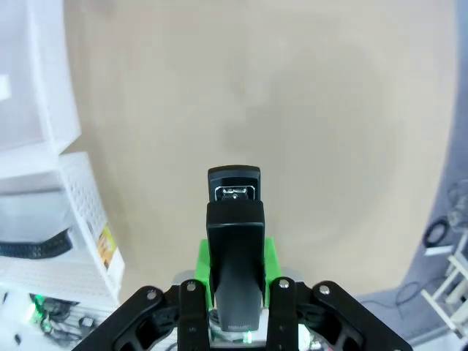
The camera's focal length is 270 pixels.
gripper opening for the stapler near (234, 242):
24 mm
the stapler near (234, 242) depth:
114 mm
